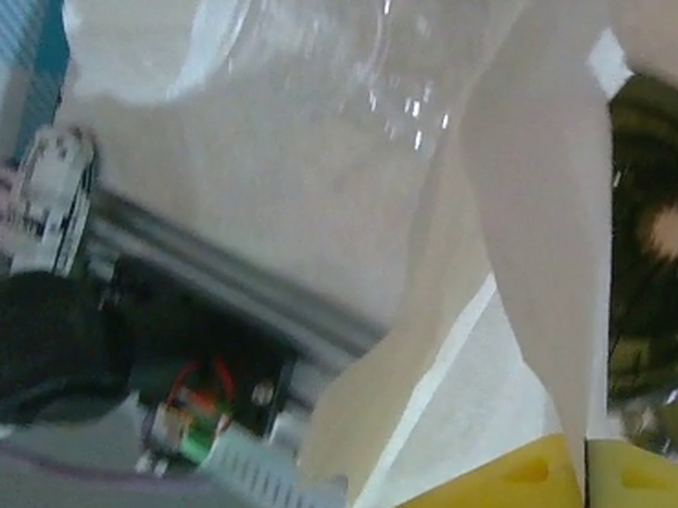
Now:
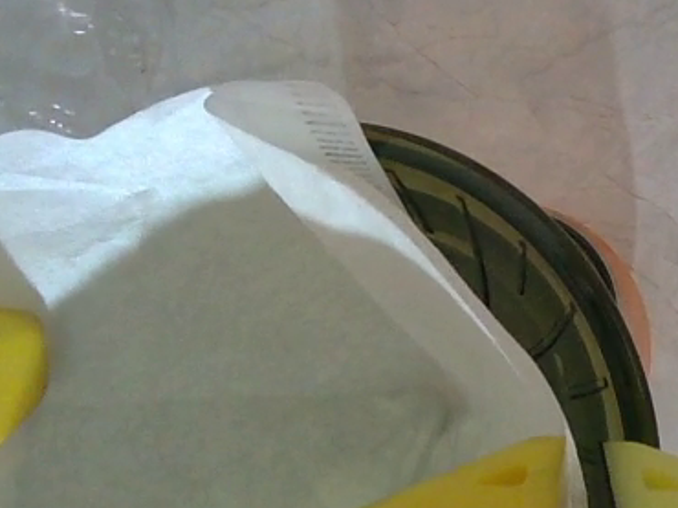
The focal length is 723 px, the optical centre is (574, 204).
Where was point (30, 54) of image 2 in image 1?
[400, 52]
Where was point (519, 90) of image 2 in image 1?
out of view
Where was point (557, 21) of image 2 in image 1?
out of view
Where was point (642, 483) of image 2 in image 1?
on the gripper
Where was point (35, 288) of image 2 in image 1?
moved
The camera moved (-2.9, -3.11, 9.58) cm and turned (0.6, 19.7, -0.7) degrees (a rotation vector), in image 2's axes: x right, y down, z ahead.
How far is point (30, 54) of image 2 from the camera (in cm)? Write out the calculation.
Same point in image 1: (400, 52)
Lens distortion: too large to triangulate
Estimated depth: about 29.9 cm
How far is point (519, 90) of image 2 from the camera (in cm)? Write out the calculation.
Same point in image 1: out of view, so can't triangulate
Estimated depth: about 27.7 cm
